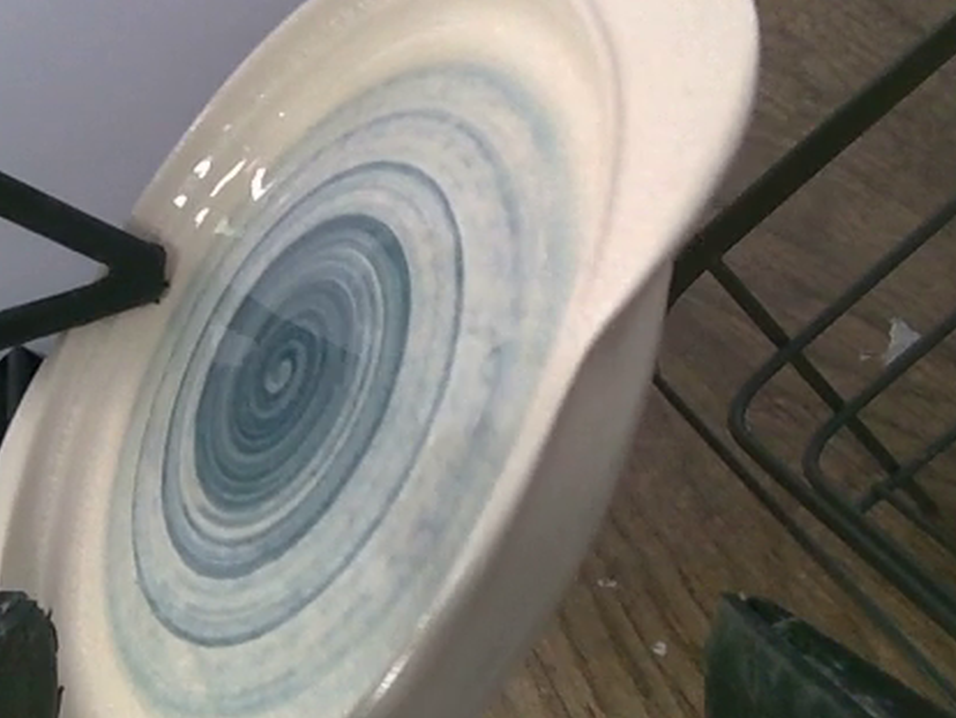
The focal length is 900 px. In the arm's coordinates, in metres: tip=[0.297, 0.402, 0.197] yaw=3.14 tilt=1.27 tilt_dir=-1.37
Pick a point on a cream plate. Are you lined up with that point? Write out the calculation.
Cream plate: at (303, 492)
Where the gripper would land if lowered straight down: (431, 683)
Offset right in the picture: about -0.037 m
Offset up in the picture: about 0.050 m
Picture right, in the arm's axes = (cos(yaw), sin(yaw)) = (cos(3.14), sin(3.14)) = (-1.000, 0.002)
Picture up, in the arm's axes = (-sin(yaw), cos(yaw)) = (-0.002, -1.000)
Move = offset right * picture right + offset up * picture up = -0.037 * (-1.000, 0.002) + 0.050 * (-0.002, -1.000) = (0.037, -0.050) m
Goal = tip + move = (0.297, 0.402) + (0.037, -0.050) = (0.334, 0.352) m
Distance to move = sqrt(0.037^2 + (-0.050)^2) = 0.062 m
Lined up (within 0.02 m)? 0.062 >= 0.02, so no
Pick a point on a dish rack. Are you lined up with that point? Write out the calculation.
Dish rack: at (846, 474)
Where the gripper would land if lowered straight down: (431, 683)
Offset right in the picture: about 0.044 m
Offset up in the picture: about 0.107 m
Picture right, in the arm's axes = (cos(yaw), sin(yaw)) = (cos(3.14), sin(3.14)) = (-1.000, 0.002)
Picture up, in the arm's axes = (-sin(yaw), cos(yaw)) = (-0.002, -1.000)
Move = offset right * picture right + offset up * picture up = 0.044 * (-1.000, 0.002) + 0.107 * (-0.002, -1.000) = (-0.044, -0.107) m
Goal = tip + move = (0.297, 0.402) + (-0.044, -0.107) = (0.253, 0.295) m
Distance to move = sqrt((-0.044)^2 + (-0.107)^2) = 0.116 m
Lined up (within 0.02 m)? 0.116 >= 0.02, so no
